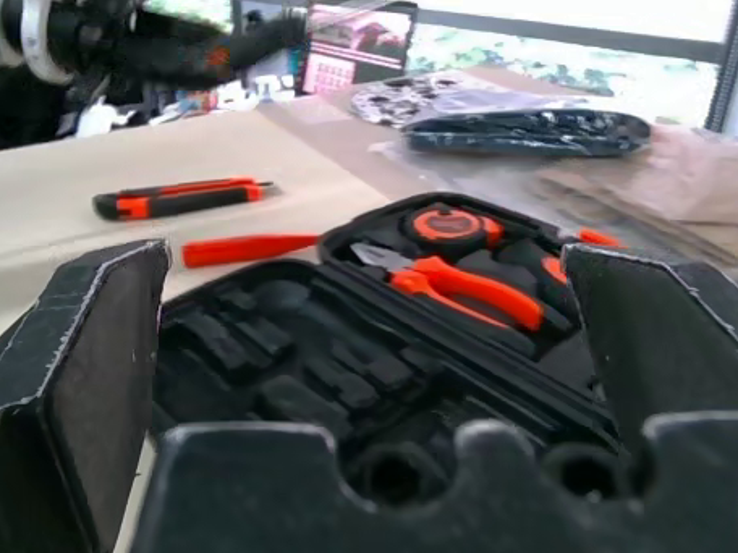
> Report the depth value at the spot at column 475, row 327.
About 34.4 cm.
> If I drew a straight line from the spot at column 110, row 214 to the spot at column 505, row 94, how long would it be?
My estimate is 43.2 cm.
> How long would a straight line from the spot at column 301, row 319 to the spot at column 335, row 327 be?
About 2.3 cm apart.
